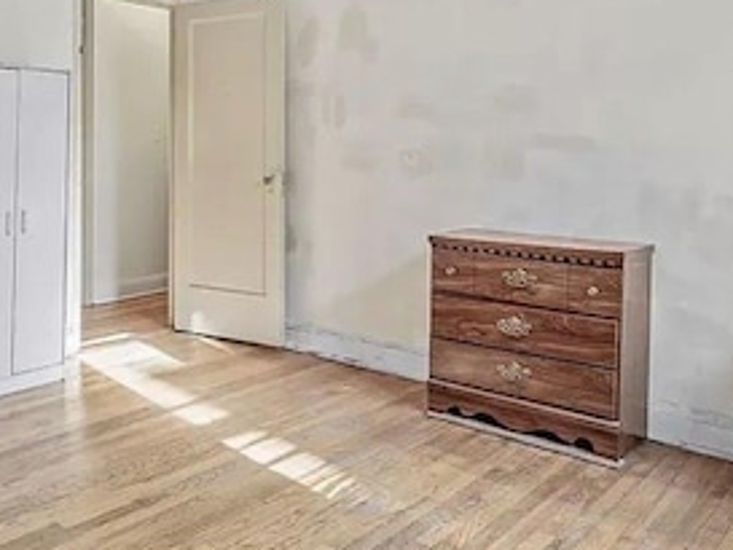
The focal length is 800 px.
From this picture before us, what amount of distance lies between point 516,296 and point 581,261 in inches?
12.5

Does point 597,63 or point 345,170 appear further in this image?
point 345,170

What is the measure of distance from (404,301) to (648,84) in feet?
5.37

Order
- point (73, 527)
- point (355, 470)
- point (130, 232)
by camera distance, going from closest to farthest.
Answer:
1. point (73, 527)
2. point (355, 470)
3. point (130, 232)

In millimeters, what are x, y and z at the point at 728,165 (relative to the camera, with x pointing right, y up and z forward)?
(1422, 472, 3617)

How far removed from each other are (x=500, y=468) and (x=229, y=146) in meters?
2.54

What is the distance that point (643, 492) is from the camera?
131 inches

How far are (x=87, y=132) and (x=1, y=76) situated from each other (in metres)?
2.57

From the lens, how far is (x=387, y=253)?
461 centimetres

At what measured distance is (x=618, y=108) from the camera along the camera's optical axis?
151 inches

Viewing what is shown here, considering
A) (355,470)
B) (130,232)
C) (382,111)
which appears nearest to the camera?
(355,470)

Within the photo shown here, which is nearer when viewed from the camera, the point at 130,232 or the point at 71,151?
the point at 71,151

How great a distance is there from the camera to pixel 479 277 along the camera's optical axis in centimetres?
380

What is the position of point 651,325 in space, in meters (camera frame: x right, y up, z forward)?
(1.17, -0.19, 3.85)

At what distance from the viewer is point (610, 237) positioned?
12.8 feet

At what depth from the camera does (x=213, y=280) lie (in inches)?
200

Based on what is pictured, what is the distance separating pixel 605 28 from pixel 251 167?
2.10 meters

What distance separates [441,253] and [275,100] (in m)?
1.55

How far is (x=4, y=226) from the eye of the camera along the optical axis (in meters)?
3.64

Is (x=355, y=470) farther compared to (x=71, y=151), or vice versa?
(x=71, y=151)

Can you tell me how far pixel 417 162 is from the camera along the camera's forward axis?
4445 millimetres

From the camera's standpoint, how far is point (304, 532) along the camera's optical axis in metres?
2.71

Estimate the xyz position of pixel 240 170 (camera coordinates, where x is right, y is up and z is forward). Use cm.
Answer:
(-79, 65, 490)
